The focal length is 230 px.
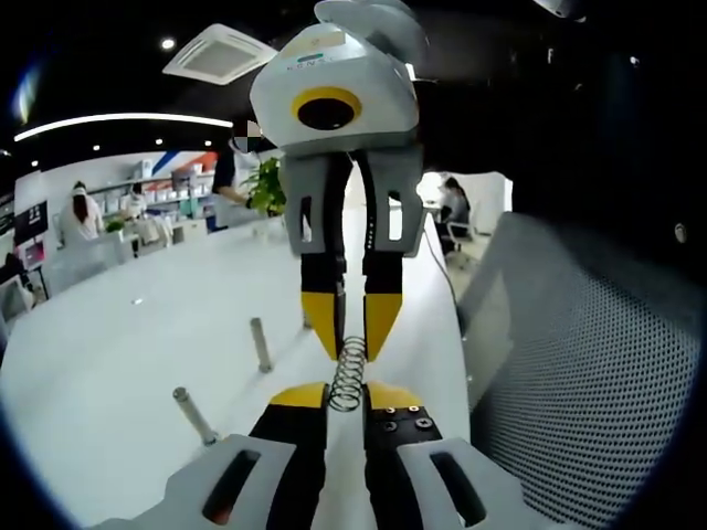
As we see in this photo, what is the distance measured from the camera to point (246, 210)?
140.4 cm

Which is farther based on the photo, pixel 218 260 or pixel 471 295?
pixel 218 260

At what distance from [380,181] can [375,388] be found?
0.345 ft

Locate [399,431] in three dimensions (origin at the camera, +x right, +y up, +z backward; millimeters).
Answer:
(16, -52, -64)

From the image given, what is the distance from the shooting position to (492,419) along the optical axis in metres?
0.151

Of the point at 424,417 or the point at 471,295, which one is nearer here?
the point at 424,417

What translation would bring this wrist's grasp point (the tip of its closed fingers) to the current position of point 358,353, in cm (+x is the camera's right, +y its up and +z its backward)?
(0.1, 0.9, -2.3)

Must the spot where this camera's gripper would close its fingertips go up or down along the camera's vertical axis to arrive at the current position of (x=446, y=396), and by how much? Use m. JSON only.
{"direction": "down", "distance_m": 0.052}

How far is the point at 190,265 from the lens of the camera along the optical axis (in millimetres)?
587

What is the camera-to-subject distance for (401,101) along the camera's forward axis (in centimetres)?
7.4

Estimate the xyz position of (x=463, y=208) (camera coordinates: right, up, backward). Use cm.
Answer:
(180.6, 105.2, -335.0)

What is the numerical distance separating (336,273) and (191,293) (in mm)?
412

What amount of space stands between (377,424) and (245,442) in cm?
4.4

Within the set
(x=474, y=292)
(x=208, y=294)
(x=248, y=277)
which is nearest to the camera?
(x=474, y=292)

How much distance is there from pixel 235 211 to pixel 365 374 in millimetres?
1501

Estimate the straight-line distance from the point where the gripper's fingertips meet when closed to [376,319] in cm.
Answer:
3.7

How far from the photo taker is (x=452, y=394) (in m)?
0.178

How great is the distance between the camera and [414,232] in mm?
122

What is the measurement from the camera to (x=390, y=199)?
0.128 meters

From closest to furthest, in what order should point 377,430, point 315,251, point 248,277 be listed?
1. point 377,430
2. point 315,251
3. point 248,277

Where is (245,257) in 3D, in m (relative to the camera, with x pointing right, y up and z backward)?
(-0.312, 0.047, -0.646)

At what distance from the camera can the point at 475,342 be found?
10.01 inches

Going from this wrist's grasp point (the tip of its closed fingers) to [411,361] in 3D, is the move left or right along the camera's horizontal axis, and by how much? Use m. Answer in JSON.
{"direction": "right", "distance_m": 0.060}

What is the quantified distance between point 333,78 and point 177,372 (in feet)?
0.942

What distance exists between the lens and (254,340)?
20.0 cm

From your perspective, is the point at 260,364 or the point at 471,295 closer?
the point at 260,364

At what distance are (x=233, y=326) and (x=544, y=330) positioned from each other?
1.178ft
